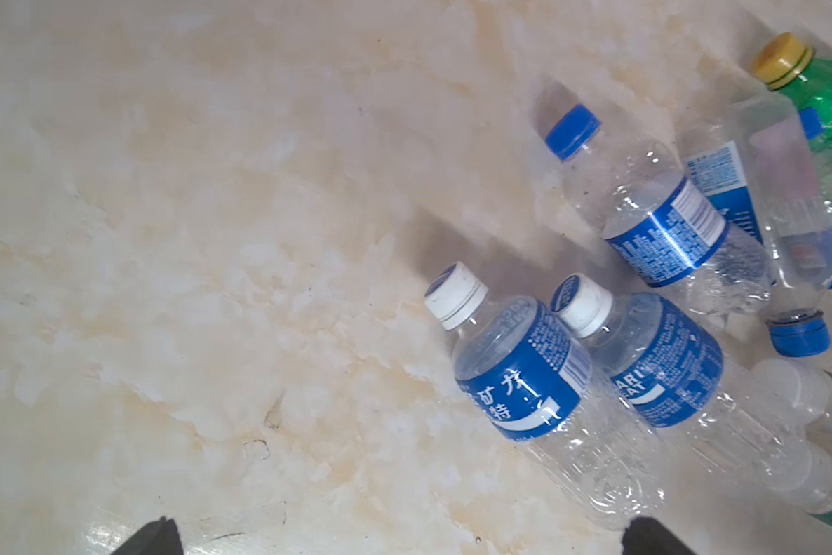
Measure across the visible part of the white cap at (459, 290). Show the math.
Actual size: about 2.8 cm
Endpoints: (435, 315), (474, 276)
Size in the image = sqrt((474 - 435)^2 + (315 - 276)^2) = 55 px
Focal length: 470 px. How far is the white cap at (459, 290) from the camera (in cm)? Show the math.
Depth = focal length * actual size / size in the image = 470 * 2.8 / 55 = 23.9 cm
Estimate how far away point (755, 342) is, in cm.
34.7
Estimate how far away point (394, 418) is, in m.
0.281
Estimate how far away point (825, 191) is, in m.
0.311
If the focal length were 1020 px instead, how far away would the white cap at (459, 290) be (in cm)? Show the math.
Depth = focal length * actual size / size in the image = 1020 * 2.8 / 55 = 51.9 cm
